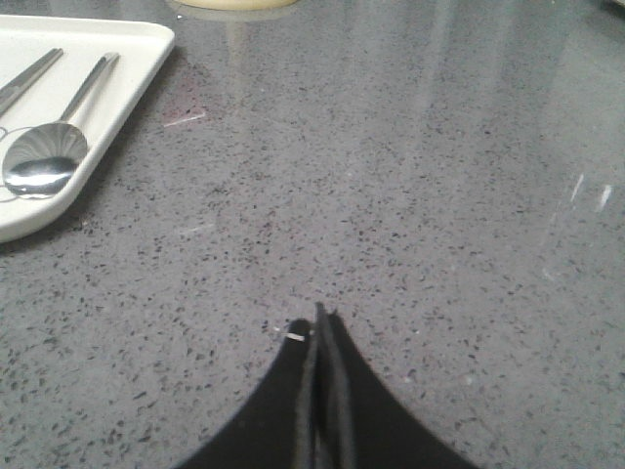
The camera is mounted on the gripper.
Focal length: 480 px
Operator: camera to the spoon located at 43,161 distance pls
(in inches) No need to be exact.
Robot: 9 in.
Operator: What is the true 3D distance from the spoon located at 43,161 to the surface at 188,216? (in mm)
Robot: 76 mm.
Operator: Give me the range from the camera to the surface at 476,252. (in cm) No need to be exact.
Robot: 20 cm.
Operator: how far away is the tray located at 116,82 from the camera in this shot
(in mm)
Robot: 323 mm.
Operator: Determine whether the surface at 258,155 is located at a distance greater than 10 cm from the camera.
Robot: Yes.
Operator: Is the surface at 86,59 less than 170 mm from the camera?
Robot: No.
